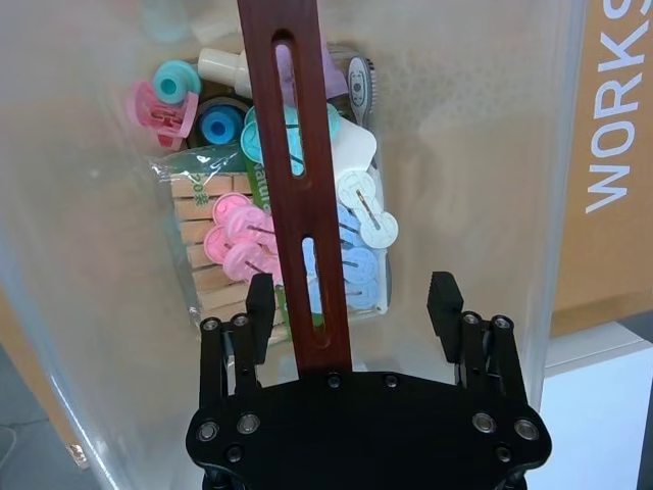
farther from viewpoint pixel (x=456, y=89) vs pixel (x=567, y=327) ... pixel (x=567, y=327)
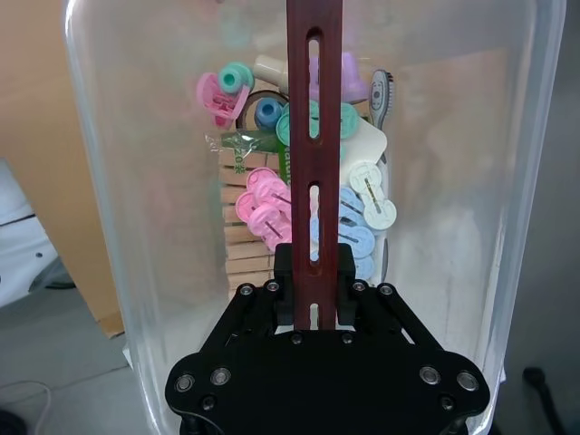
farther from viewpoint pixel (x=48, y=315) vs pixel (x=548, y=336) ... pixel (x=548, y=336)
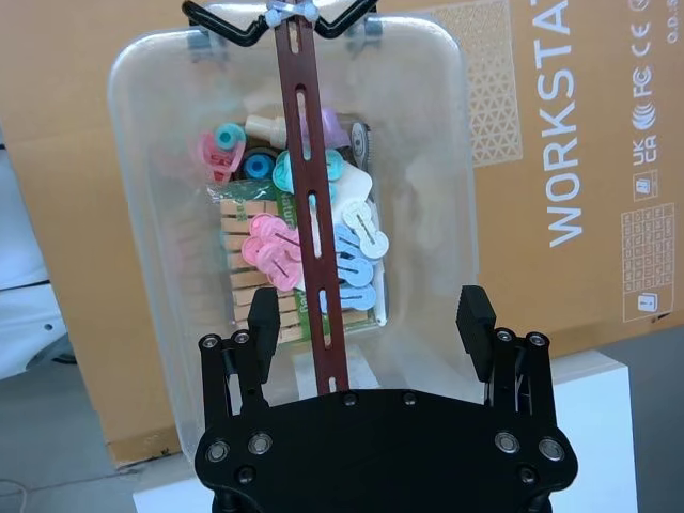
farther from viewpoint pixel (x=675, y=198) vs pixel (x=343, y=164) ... pixel (x=675, y=198)
